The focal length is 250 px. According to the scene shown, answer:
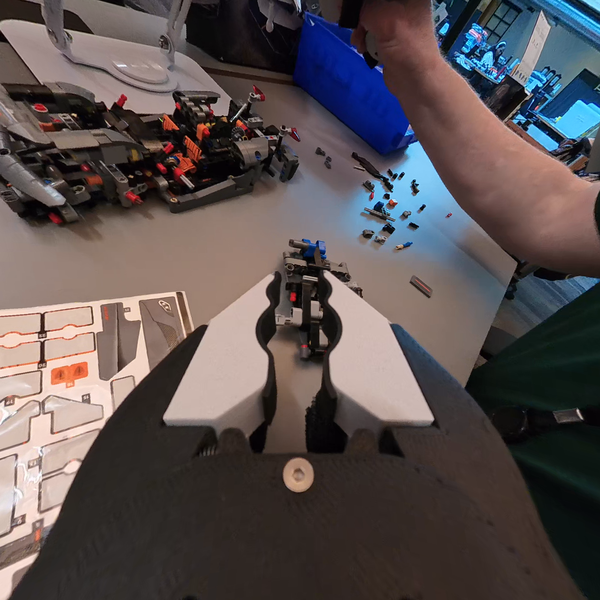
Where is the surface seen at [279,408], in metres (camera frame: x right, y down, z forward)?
(-0.014, 0.078, 0.181)

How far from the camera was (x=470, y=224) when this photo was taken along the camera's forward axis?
0.52 meters

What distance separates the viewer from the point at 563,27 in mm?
4336

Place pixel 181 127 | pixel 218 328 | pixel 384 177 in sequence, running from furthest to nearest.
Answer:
pixel 384 177 > pixel 181 127 > pixel 218 328

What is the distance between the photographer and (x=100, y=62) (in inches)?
11.74

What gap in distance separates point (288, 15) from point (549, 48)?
285.51 inches

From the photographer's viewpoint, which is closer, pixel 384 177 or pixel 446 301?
pixel 446 301

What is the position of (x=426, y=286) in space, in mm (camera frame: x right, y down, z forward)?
(165, -18, 328)

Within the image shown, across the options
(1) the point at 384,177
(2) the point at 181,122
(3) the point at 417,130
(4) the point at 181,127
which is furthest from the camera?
(1) the point at 384,177

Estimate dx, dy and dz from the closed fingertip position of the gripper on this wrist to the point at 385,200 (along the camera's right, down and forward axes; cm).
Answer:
(14.2, -15.1, 27.0)

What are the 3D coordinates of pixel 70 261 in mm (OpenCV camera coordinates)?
(-161, -27, 176)

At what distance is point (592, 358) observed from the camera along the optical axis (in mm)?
206

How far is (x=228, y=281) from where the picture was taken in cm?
21.9

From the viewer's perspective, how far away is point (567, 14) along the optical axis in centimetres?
423.8

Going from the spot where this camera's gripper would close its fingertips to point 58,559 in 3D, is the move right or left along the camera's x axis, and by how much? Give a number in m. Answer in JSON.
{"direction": "left", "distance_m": 0.041}

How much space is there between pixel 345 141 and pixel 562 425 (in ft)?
1.69

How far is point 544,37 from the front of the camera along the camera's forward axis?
5.175ft

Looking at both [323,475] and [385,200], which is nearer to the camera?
[323,475]

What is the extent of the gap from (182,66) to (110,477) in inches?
20.91

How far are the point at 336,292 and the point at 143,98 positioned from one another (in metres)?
0.36

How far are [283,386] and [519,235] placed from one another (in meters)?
0.37

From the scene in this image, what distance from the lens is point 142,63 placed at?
0.33 metres

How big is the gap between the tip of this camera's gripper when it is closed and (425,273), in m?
0.27

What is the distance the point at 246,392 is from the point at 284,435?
4.85 inches

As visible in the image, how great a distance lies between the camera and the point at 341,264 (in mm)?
266

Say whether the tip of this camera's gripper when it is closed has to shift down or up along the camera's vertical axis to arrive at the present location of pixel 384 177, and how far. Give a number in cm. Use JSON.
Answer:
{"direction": "up", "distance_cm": 20.5}

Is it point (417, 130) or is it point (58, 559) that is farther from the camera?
point (417, 130)
